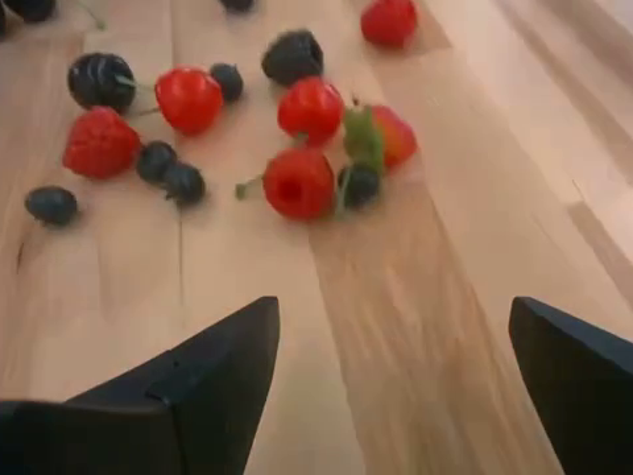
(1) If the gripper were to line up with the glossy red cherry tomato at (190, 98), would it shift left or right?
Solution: left
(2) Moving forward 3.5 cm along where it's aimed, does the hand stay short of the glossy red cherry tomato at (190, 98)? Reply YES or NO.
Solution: YES
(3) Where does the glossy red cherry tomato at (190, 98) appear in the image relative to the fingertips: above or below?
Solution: above
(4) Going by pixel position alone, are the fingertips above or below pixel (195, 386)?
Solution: above
